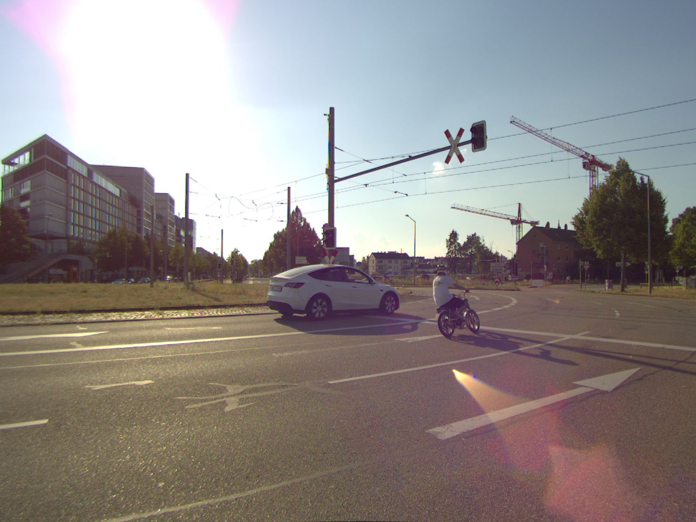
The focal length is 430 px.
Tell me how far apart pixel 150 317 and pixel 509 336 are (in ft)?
31.3

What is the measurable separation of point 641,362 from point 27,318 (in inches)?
551

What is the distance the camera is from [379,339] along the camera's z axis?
8.84m

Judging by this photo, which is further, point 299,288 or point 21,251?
point 21,251

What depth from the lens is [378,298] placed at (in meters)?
14.1

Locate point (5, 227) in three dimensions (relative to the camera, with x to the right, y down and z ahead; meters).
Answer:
(-47.66, -4.44, 61.48)

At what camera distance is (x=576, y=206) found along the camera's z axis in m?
41.4

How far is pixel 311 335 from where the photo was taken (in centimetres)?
934

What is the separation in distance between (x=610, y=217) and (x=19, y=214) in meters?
73.2

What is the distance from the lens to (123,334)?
918 centimetres

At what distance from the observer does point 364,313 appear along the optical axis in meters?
13.6

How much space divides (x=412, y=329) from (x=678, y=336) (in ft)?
20.4

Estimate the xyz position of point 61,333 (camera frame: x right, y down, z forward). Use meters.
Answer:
(-6.24, 1.53, 9.54)

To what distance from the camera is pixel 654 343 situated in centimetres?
866

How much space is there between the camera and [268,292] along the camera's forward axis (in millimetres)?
11918

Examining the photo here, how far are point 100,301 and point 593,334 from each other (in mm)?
15022

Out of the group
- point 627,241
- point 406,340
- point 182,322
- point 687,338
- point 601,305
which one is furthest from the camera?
point 627,241

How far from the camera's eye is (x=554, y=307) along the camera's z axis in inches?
658

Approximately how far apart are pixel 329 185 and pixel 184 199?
58.9 feet

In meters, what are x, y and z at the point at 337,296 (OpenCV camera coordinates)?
(-0.30, 1.03, 13.08)

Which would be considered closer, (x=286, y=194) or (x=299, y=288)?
(x=299, y=288)

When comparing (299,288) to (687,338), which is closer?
(687,338)

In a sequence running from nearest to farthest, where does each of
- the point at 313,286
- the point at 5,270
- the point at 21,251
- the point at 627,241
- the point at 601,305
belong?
the point at 313,286 → the point at 601,305 → the point at 627,241 → the point at 21,251 → the point at 5,270
